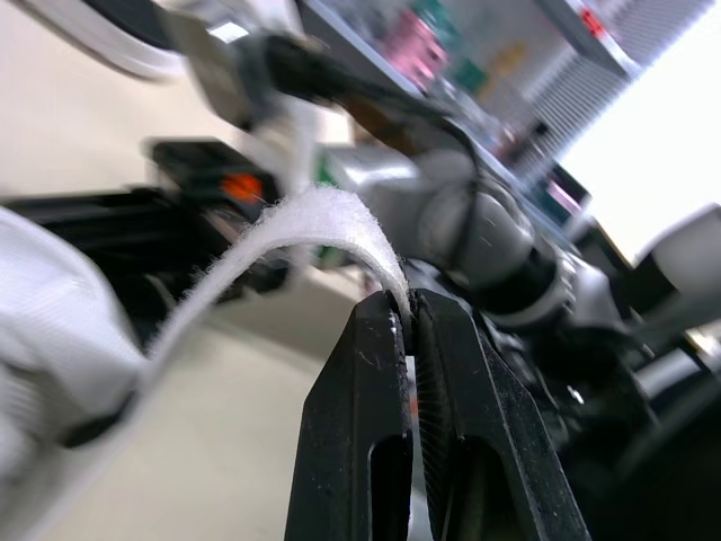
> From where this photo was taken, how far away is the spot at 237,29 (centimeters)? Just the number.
13.1
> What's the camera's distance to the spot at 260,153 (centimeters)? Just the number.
15.7
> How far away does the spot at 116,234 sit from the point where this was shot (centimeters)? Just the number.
14.3
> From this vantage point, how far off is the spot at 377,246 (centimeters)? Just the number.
8.9
